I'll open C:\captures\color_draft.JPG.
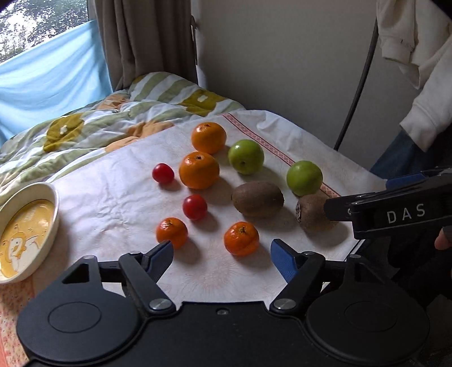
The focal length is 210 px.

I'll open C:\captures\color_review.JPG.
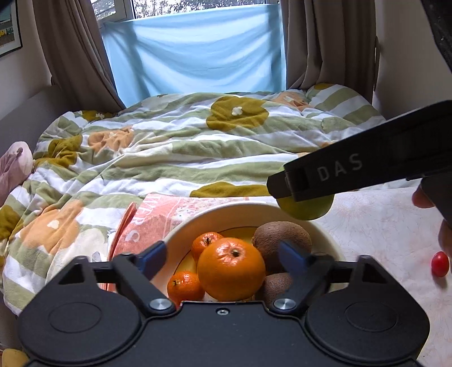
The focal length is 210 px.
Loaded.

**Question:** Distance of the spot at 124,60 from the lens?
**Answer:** roughly 43.6in

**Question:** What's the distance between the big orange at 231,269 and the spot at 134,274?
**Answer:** roughly 3.6in

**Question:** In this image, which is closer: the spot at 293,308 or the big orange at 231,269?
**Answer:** the spot at 293,308

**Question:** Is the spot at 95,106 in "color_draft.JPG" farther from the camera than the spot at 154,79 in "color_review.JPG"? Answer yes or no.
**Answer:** no

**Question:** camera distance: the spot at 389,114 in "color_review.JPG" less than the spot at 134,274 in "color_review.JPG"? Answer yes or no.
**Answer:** no

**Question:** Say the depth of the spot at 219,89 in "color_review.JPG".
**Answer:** roughly 50.3in

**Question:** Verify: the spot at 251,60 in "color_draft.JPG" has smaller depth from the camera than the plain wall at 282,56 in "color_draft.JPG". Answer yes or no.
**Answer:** no

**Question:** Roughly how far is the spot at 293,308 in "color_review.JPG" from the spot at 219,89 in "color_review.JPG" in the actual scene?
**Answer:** roughly 56.3in

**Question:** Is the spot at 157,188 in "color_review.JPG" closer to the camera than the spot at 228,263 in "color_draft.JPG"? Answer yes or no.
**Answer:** no

